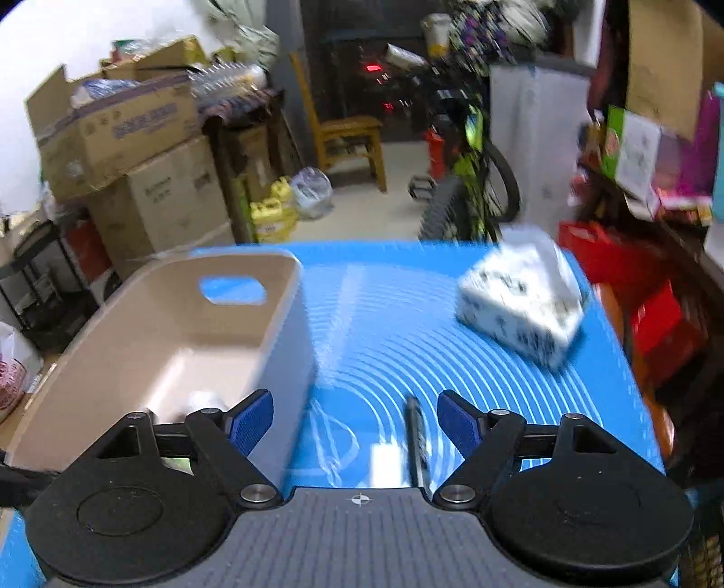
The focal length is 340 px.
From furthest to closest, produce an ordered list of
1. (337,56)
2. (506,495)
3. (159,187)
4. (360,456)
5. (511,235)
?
(337,56)
(159,187)
(511,235)
(360,456)
(506,495)

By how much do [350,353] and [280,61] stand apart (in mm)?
1827

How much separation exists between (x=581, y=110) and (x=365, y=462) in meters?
1.355

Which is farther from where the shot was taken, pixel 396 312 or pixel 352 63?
pixel 352 63

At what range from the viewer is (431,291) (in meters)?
0.429

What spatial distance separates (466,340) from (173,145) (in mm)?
994

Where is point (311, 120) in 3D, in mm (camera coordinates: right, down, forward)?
(-268, -1087, 1607)

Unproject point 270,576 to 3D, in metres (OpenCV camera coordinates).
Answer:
(-0.013, 0.037, 0.037)

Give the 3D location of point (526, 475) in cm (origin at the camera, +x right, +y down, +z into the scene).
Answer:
(3.4, 3.2, 5.7)

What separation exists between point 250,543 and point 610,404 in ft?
1.149

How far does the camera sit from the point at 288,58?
1.428 m

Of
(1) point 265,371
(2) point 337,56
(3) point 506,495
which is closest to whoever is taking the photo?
(3) point 506,495

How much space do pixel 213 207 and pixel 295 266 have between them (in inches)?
38.02

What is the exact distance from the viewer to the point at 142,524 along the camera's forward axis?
4.1cm

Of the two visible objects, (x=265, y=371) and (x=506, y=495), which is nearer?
(x=506, y=495)

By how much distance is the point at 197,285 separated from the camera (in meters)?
0.340

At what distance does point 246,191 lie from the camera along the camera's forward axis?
1.382 meters

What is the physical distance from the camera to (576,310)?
291 millimetres

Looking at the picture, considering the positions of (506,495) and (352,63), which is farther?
(352,63)

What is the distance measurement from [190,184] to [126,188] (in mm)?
257

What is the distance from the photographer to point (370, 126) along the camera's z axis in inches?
64.61

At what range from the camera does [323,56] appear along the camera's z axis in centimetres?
215.3

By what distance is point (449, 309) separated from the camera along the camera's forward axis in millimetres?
398
